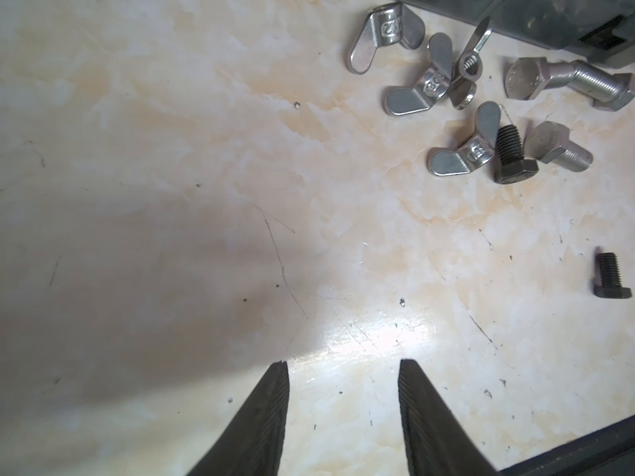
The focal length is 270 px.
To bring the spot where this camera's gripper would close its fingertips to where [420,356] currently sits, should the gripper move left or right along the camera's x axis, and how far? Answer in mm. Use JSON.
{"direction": "right", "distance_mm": 58}

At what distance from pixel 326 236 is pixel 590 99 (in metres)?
0.244

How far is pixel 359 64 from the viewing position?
0.148m

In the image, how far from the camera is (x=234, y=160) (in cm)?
14.1

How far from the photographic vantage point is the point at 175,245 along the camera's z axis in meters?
0.136

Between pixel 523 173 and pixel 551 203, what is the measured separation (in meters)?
0.053

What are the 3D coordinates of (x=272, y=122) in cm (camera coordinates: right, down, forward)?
(-2.3, -5.9, 14.4)

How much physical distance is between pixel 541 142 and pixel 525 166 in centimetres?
3.4

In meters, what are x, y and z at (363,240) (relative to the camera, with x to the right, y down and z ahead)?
(0.028, 0.001, 0.156)

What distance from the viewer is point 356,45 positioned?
142 mm

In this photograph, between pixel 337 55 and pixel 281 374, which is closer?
pixel 281 374

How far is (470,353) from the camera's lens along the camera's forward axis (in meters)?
0.173

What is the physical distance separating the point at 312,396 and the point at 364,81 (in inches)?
6.79

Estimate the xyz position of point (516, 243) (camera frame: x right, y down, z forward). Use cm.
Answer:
(14.3, 0.4, 18.0)

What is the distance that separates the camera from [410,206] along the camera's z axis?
162mm

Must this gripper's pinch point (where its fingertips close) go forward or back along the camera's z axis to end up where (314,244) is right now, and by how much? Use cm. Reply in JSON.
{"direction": "forward", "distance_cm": 5.4}

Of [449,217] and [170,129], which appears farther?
[449,217]

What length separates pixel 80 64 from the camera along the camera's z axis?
12.7 centimetres

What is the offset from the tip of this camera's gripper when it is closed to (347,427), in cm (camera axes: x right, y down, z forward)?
(1.0, 5.4, 5.9)

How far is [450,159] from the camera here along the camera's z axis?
0.522 ft

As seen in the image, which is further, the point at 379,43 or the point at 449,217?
the point at 449,217

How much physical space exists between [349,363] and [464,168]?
132 millimetres

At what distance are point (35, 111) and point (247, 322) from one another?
12.8cm

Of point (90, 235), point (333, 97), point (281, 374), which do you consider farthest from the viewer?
point (333, 97)

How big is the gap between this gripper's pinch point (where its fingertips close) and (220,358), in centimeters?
7.2

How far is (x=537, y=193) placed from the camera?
184mm

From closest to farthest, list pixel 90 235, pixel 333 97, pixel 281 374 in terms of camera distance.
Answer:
pixel 281 374 → pixel 90 235 → pixel 333 97
